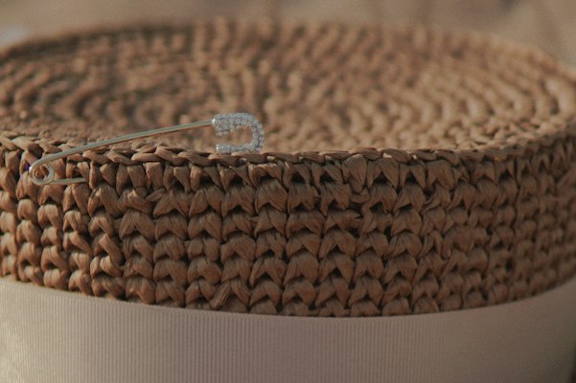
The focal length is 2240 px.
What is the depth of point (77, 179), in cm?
60.7
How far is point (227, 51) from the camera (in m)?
0.762
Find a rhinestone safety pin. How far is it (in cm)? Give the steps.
Location: (152, 134)
Edge pixels: (25, 168), (261, 124)
Apparent size = √((261 − 25)² + (168 − 124)²) = 240 px
Physical size ≈ 6.7 cm
Depth = focal length × physical size / apparent size = 2240 × 6.7 / 240 = 62.5 cm
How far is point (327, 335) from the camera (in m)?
0.626
